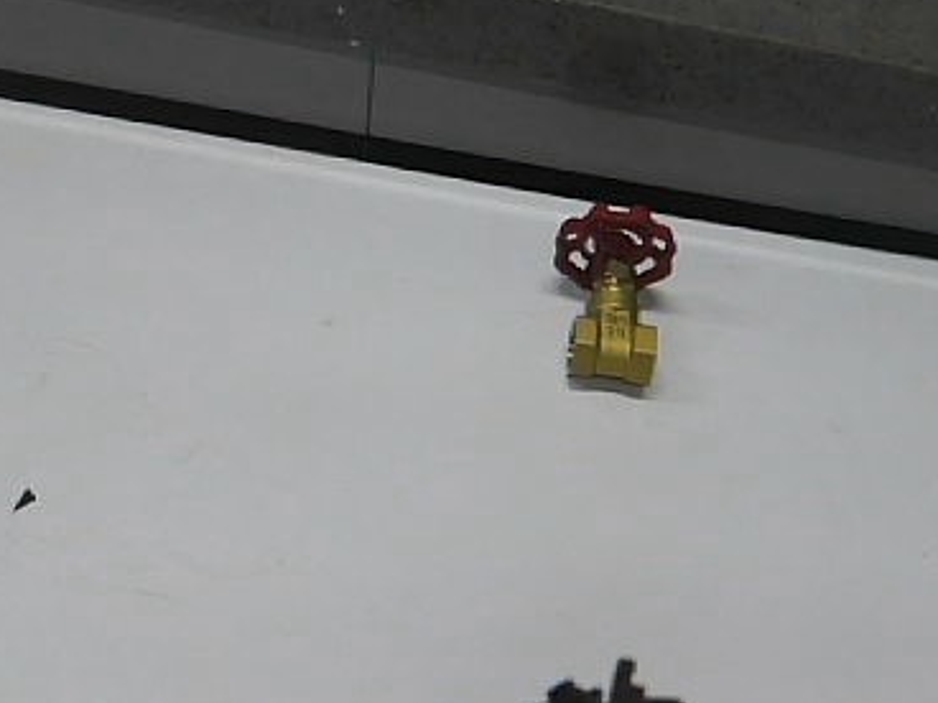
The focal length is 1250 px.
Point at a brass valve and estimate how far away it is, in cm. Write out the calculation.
Location: (615, 250)
Endpoints: (597, 375), (621, 208)
Apparent size = √((621 - 597)² + (375 - 208)²) = 169 px
Physical size ≈ 7.2 cm
Distance from the camera = focal length × physical size / apparent size = 1250 × 7.2 / 169 = 53.3 cm
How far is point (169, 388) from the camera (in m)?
0.461
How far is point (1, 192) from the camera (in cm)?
51.3
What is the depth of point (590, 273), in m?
0.533
